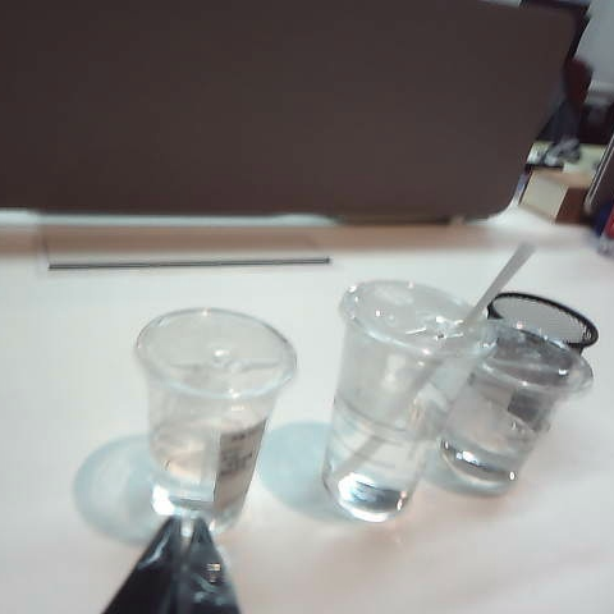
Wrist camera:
> Which is the shorter reach from the fingertips, the large coffee cup at [398, 401] or the labelled cup at [212, 409]? Answer in JSON.
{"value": "labelled cup"}
